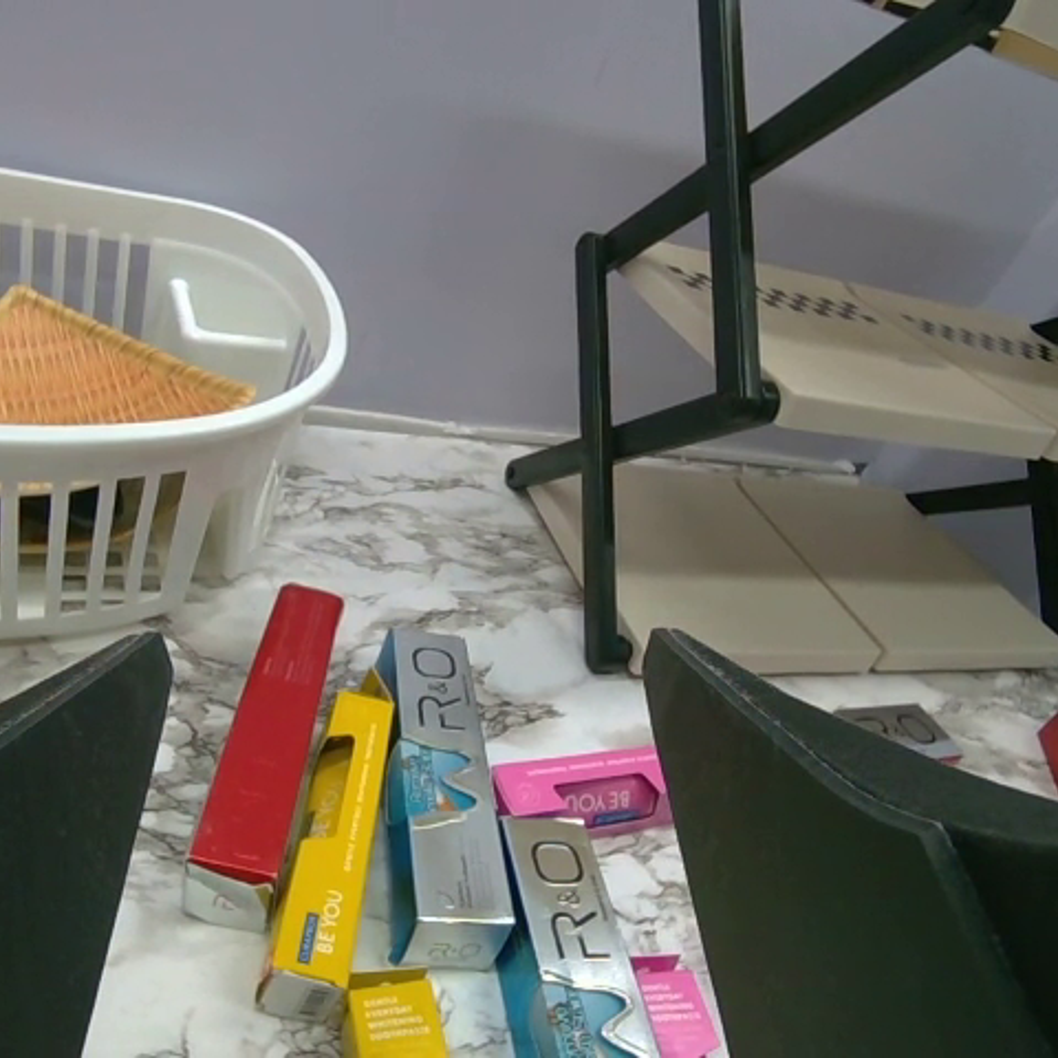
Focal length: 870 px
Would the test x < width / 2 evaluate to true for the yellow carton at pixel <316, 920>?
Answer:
Yes.
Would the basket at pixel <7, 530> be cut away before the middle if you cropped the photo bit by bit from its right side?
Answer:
No.
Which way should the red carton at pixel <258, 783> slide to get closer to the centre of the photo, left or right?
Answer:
Right.
